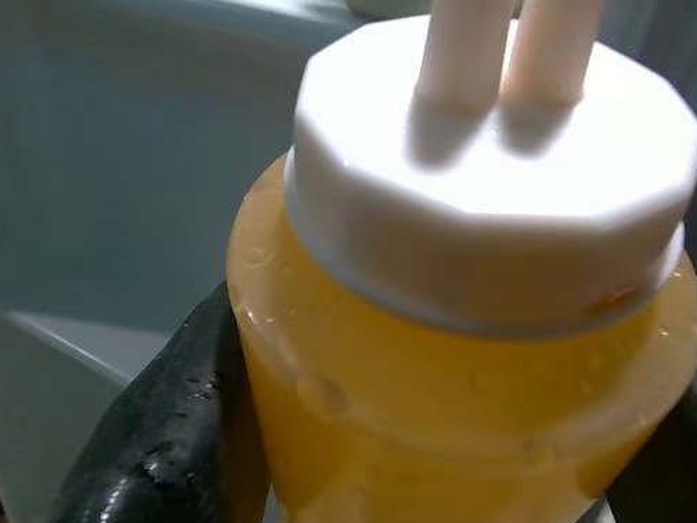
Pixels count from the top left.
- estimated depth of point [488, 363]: 56 mm.
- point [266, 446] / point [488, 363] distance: 32 mm.
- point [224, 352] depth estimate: 68 mm.
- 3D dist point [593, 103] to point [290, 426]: 48 mm.
